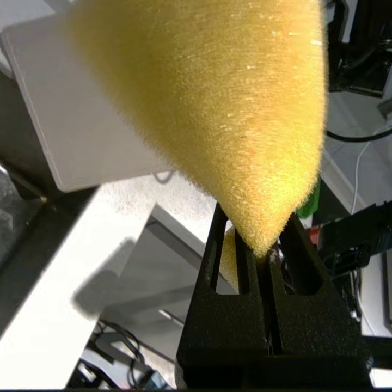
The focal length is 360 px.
The z-distance from the camera to pixel (351,101) is 993 mm.
In this image, the depth of pixel (388,327) is roughly 1162 mm.
The actual distance between pixel (148,252) and pixel (112,324) is close to 508 mm.
Relative to the camera, pixel (182,200) sits at a depth of 718 mm.
The distance between the lens and pixel (148,252) is 823 mm.
